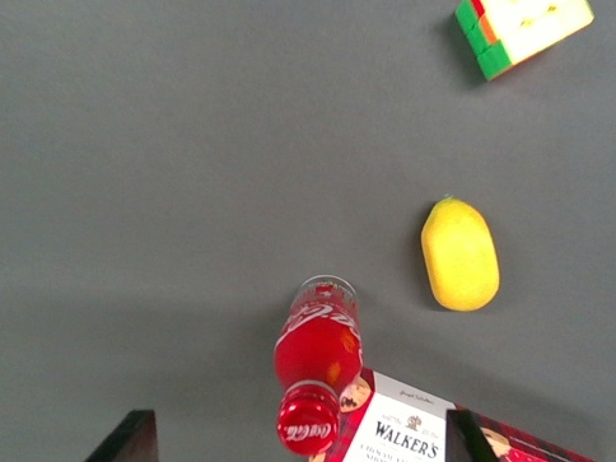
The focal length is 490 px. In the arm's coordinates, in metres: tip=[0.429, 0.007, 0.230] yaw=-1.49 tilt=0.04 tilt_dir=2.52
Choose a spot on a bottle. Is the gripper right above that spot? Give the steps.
Bottle: pixel (318, 358)
Where the gripper would land: (323, 270)
Offset right in the picture ≈ 0.002 m
Offset up in the picture ≈ -0.019 m
Picture right, in the arm's axes = (cos(yaw), sin(yaw)) = (cos(-1.49), sin(-1.49)) = (0.081, -0.997)
Picture up, in the arm's axes = (-sin(yaw), cos(yaw)) = (0.997, 0.081)
Move = offset right * picture right + offset up * picture up = 0.002 * (0.081, -0.997) + (-0.019) * (0.997, 0.081) = (-0.019, -0.004) m
Target = tip + move = (0.429, 0.007) + (-0.019, -0.004) = (0.410, 0.003) m
Length of the move = sqrt((-0.019)^2 + (-0.004)^2) = 0.019 m
Lined up (within 0.02 m)? 0.019 < 0.02, so yes
